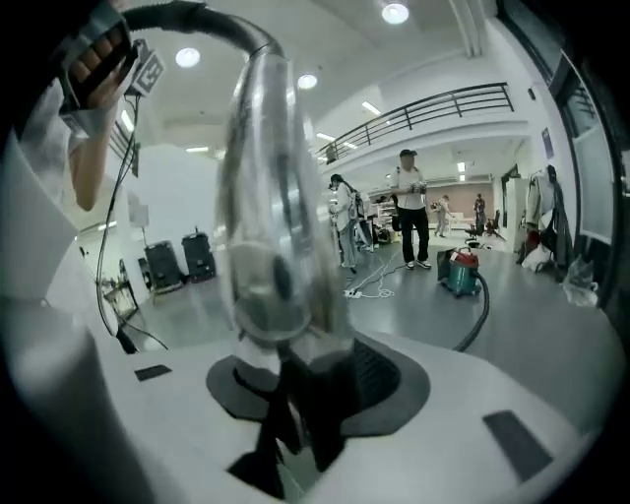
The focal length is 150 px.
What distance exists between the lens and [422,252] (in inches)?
86.61

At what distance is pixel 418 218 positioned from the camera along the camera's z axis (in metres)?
2.071

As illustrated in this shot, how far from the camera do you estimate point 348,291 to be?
5.938 feet

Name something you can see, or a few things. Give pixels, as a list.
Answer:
- smooth greyish end tube (282,225)
- teal vacuum cleaner (461,271)
